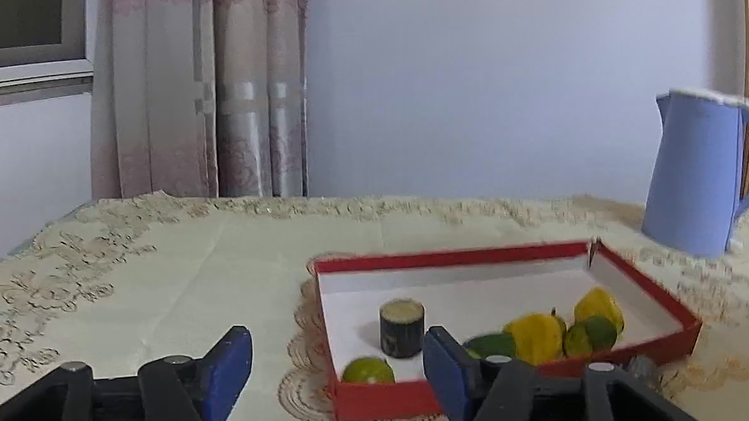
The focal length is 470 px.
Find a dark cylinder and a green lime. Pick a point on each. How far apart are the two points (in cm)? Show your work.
Dark cylinder: pixel (403, 328), depth ~ 33.7 cm
Green lime: pixel (368, 372), depth ~ 28.6 cm
Offset in the image plane ~ 3.3 cm
Depth offset = 33.7 - 28.6 = 5.1 cm
Total distance = sqrt(offset in the image plane**2 + depth offset**2) = sqrt(3.3**2 + 5.1**2) = 6.1 cm
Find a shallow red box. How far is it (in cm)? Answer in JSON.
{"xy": [652, 290], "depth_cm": 37.9}
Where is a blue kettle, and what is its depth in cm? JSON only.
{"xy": [699, 170], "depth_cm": 51.8}
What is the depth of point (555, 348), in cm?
31.7
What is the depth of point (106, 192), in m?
0.95
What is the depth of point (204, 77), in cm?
93.6
